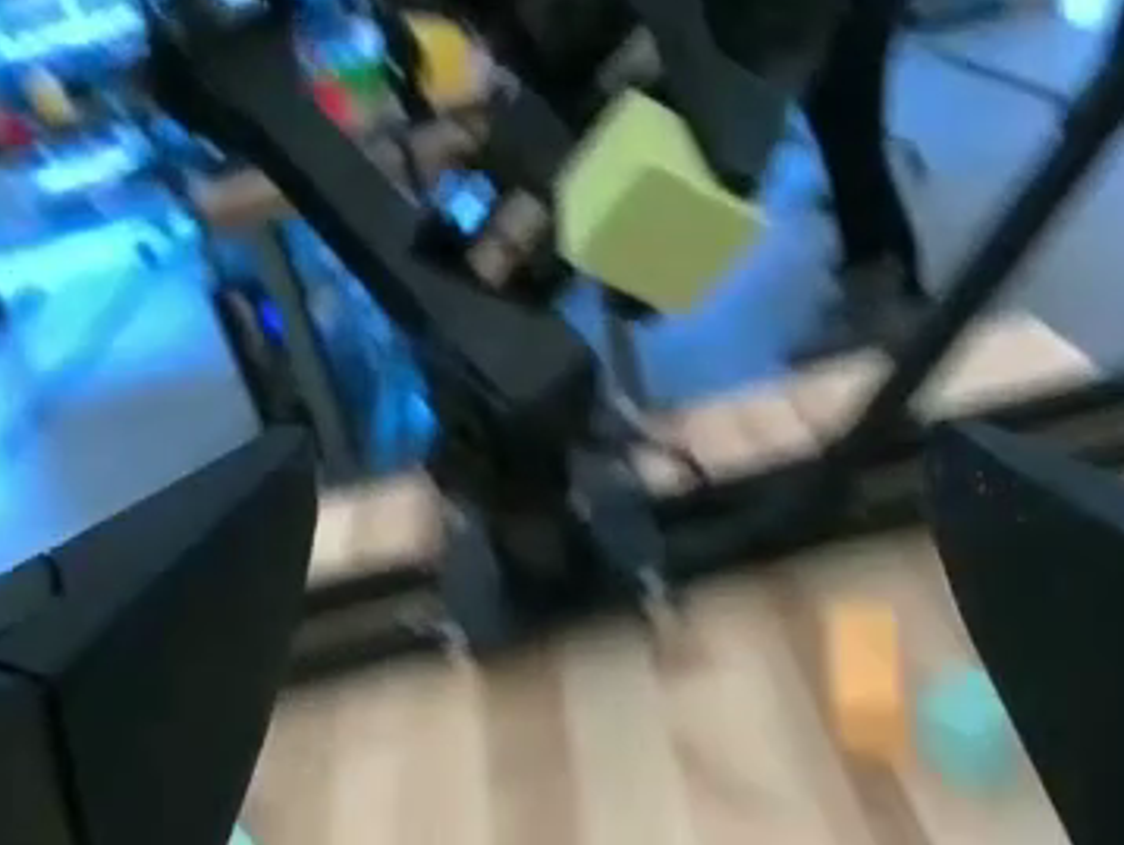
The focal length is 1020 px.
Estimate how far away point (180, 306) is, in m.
4.034
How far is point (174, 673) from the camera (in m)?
0.074
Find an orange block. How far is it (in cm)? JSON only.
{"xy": [868, 670], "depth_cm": 42.7}
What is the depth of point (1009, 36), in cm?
453.6
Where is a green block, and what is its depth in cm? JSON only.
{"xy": [657, 234], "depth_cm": 20.9}
